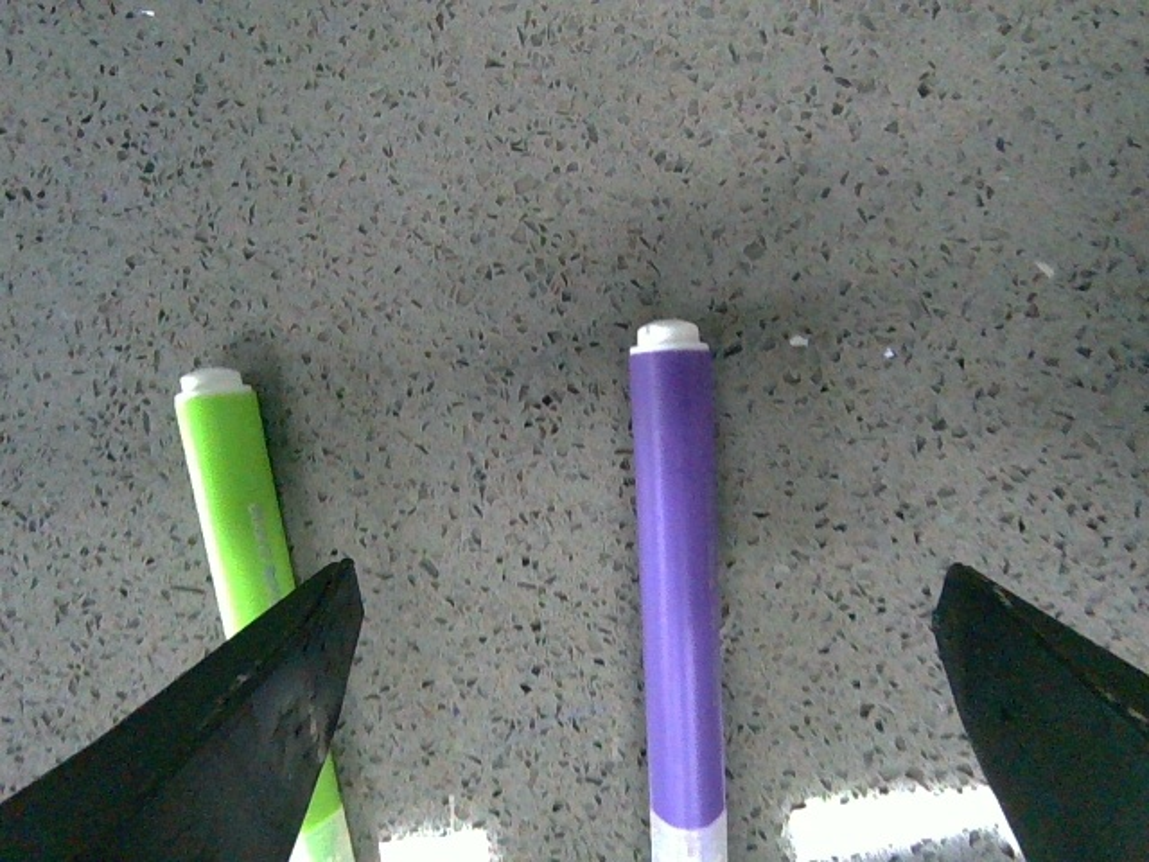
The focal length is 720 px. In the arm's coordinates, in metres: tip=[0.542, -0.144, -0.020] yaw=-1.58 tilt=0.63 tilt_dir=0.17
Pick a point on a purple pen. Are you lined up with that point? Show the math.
Purple pen: pixel (672, 387)
Going straight down, the gripper lands at: (641, 571)
Error right in the image ≈ 0.006 m
Error up in the image ≈ 0.035 m
Image right, in the arm's axes = (cos(yaw), sin(yaw)) = (cos(-1.58), sin(-1.58)) = (-0.009, -1.000)
Image up, in the arm's axes = (-sin(yaw), cos(yaw)) = (1.000, -0.009)
Move = error right × image right + error up × image up = 0.006 × (-0.009, -1.000) + 0.035 × (1.000, -0.009) = (0.035, -0.006) m
Target = tip + move = (0.542, -0.144) + (0.035, -0.006) = (0.577, -0.150) m
Length of the move = √(0.035² + (-0.006)²) = 0.036 m
Lined up (within 0.02 m)? 0.036 ≥ 0.02, so no
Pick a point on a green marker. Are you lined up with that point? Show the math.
Green marker: pixel (218, 408)
Going straight down, the gripper lands at: (641, 571)
Error right in the image ≈ -0.084 m
Error up in the image ≈ 0.030 m
Image right, in the arm's axes = (cos(yaw), sin(yaw)) = (cos(-1.58), sin(-1.58)) = (-0.009, -1.000)
Image up, in the arm's axes = (-sin(yaw), cos(yaw)) = (1.000, -0.009)
Move = error right × image right + error up × image up = -0.084 × (-0.009, -1.000) + 0.030 × (1.000, -0.009) = (0.031, 0.084) m
Target = tip + move = (0.542, -0.144) + (0.031, 0.084) = (0.573, -0.060) m
Length of the move = √(0.031² + 0.084²) = 0.090 m
Lined up (within 0.02 m)? 0.090 ≥ 0.02, so no
